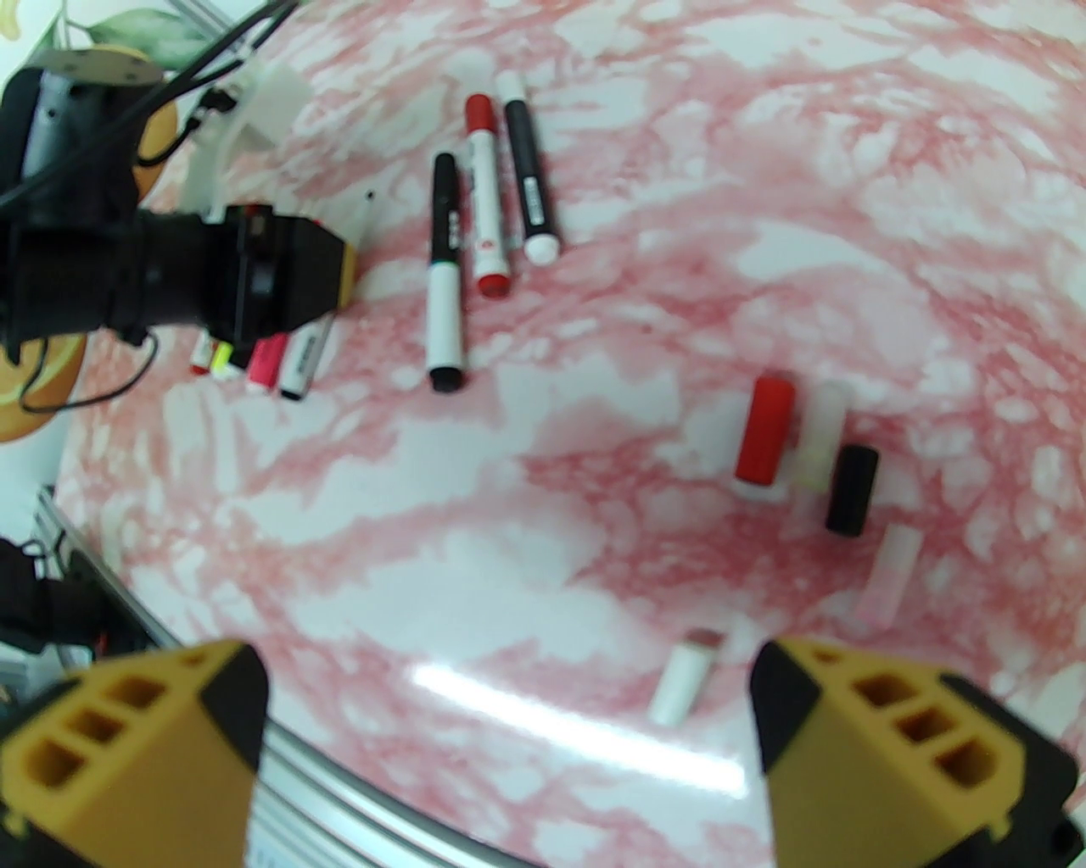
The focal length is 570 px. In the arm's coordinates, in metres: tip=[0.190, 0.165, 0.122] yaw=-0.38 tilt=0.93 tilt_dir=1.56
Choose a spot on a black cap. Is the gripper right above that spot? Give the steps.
Black cap: pixel (858, 462)
Going straight down, the gripper lands at: (662, 643)
Gap right in the picture ~ 0.079 m
Gap up in the picture ~ 0.054 m
Picture right, in the arm's axes = (cos(yaw), sin(yaw)) = (cos(-0.38), sin(-0.38)) = (0.929, -0.371)
Picture up, in the arm's axes = (-sin(yaw), cos(yaw)) = (0.371, 0.929)
Move = gap right * picture right + gap up * picture up = 0.079 * (0.929, -0.371) + 0.054 * (0.371, 0.929) = (0.093, 0.021) m
New position = tip + move = (0.190, 0.165) + (0.093, 0.021) = (0.283, 0.186) m
Length of the move = sqrt(0.093**2 + 0.021**2) = 0.095 m
Lined up (within 0.02 m)? 0.095 >= 0.02, so no
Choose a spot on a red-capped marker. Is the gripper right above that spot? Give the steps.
Red-capped marker: pixel (775, 396)
Going straight down, the gripper lands at: (662, 643)
Gap right in the picture ~ 0.052 m
Gap up in the picture ~ 0.083 m
Picture right, in the arm's axes = (cos(yaw), sin(yaw)) = (cos(-0.38), sin(-0.38)) = (0.929, -0.371)
Picture up, in the arm's axes = (-sin(yaw), cos(yaw)) = (0.371, 0.929)
Move = gap right * picture right + gap up * picture up = 0.052 * (0.929, -0.371) + 0.083 * (0.371, 0.929) = (0.079, 0.058) m
New position = tip + move = (0.190, 0.165) + (0.079, 0.058) = (0.269, 0.223) m
Length of the move = sqrt(0.079**2 + 0.058**2) = 0.098 m
Lined up (within 0.02 m)? 0.098 >= 0.02, so no
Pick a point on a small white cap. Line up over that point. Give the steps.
Small white cap: pixel (540, 248)
Going straight down, the gripper lands at: (662, 643)
Gap right in the picture ~ -0.036 m
Gap up in the picture ~ 0.172 m
Picture right, in the arm's axes = (cos(yaw), sin(yaw)) = (cos(-0.38), sin(-0.38)) = (0.929, -0.371)
Picture up, in the arm's axes = (-sin(yaw), cos(yaw)) = (0.371, 0.929)
Move = gap right * picture right + gap up * picture up = -0.036 * (0.929, -0.371) + 0.172 * (0.371, 0.929) = (0.030, 0.173) m
New position = tip + move = (0.190, 0.165) + (0.030, 0.173) = (0.220, 0.338) m
Length of the move = sqrt(0.030**2 + 0.173**2) = 0.176 m
Lined up before moving (within 0.02 m)? 0.176 >= 0.02, so no
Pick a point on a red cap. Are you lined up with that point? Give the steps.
Red cap: pixel (480, 109)
Going straight down, the gripper lands at: (662, 643)
Gap right in the picture ~ -0.066 m
Gap up in the picture ~ 0.285 m
Picture right, in the arm's axes = (cos(yaw), sin(yaw)) = (cos(-0.38), sin(-0.38)) = (0.929, -0.371)
Picture up, in the arm's axes = (-sin(yaw), cos(yaw)) = (0.371, 0.929)
Move = gap right * picture right + gap up * picture up = -0.066 * (0.929, -0.371) + 0.285 * (0.371, 0.929) = (0.044, 0.289) m
New position = tip + move = (0.190, 0.165) + (0.044, 0.289) = (0.234, 0.454) m
Length of the move = sqrt(0.044**2 + 0.289**2) = 0.292 m
Lined up (within 0.02 m)? 0.292 >= 0.02, so no
